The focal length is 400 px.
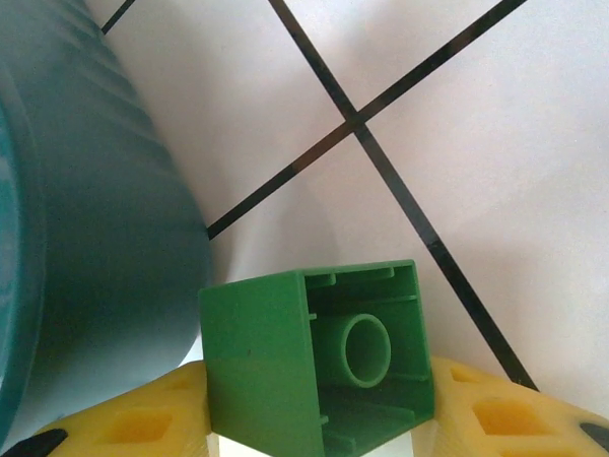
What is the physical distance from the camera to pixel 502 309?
90 mm

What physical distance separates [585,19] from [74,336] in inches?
4.98

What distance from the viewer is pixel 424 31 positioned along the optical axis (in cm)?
10.5

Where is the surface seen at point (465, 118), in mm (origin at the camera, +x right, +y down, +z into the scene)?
(40, -27, 98)

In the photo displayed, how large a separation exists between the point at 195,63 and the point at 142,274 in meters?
0.082

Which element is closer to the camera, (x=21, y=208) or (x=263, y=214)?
(x=21, y=208)

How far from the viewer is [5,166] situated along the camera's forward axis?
64 mm

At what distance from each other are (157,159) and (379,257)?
0.238 feet

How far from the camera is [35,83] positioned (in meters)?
0.083

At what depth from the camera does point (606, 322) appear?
0.082m

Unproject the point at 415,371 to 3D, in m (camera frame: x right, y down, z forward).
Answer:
(0.023, 0.029, 0.080)

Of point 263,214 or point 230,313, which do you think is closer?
point 230,313

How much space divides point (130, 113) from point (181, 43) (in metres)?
0.035

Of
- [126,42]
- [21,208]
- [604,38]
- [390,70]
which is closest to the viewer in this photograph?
[21,208]

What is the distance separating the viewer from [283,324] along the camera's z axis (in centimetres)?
6.6

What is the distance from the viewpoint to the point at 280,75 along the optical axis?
0.123 metres

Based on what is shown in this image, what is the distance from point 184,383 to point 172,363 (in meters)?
0.038

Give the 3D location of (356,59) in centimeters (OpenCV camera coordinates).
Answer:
(1.5, -4.7, 11.3)

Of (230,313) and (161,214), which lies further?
(161,214)

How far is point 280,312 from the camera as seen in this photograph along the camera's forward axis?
67 millimetres

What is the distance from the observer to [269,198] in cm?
12.0

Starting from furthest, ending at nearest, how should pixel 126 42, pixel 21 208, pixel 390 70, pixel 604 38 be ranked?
pixel 126 42, pixel 390 70, pixel 604 38, pixel 21 208

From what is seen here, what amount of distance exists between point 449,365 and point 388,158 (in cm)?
5.3
